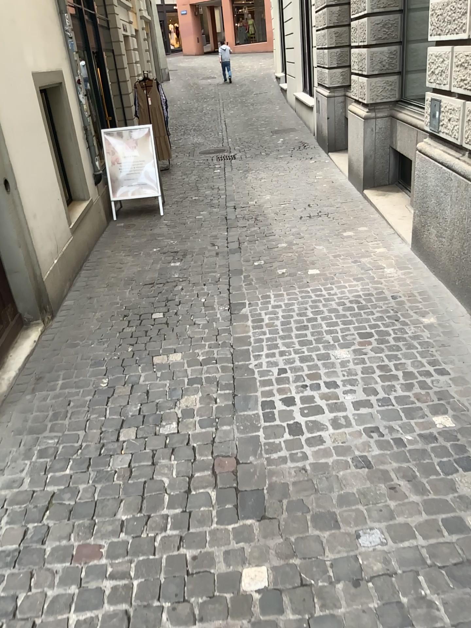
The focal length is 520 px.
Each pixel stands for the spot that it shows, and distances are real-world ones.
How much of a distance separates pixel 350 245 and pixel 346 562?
349cm

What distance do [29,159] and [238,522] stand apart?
3249 mm

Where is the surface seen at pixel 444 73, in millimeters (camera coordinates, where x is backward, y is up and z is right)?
(-3574, 1598, 1435)

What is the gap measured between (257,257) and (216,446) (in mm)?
2634

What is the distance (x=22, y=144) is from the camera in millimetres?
3816

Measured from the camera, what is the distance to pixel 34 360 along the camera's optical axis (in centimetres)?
344

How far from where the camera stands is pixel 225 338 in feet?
11.6

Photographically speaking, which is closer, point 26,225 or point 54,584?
point 54,584

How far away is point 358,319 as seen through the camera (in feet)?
11.7

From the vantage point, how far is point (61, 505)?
87.5 inches

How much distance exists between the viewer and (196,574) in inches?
73.4

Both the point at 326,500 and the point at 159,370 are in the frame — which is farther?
the point at 159,370

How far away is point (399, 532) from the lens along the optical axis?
6.37ft

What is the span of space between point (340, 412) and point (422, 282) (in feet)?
5.96

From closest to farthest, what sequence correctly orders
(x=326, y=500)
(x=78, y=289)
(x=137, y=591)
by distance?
1. (x=137, y=591)
2. (x=326, y=500)
3. (x=78, y=289)

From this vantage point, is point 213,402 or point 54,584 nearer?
point 54,584

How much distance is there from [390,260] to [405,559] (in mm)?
3075

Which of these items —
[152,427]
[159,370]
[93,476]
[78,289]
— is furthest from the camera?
[78,289]

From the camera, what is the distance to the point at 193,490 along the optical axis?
2.26m

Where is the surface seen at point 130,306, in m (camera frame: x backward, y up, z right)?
(-4.16, 0.00, -0.83)

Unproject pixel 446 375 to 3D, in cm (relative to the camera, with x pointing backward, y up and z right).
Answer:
(-284, -37, 115)

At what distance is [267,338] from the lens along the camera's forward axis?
346cm

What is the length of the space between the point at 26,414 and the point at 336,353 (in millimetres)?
1816
